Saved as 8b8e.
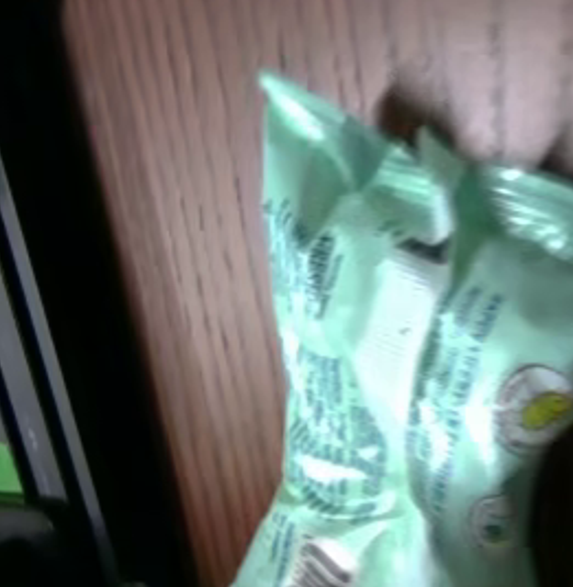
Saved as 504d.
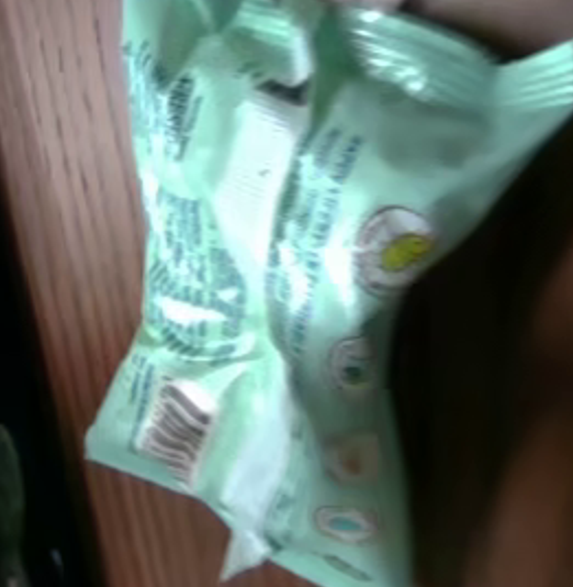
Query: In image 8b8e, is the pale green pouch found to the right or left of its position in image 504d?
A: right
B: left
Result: A
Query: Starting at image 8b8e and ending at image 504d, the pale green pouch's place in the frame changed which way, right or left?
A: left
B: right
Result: A
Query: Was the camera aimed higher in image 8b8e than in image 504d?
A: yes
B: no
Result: A
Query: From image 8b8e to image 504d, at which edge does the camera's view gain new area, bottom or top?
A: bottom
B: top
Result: A
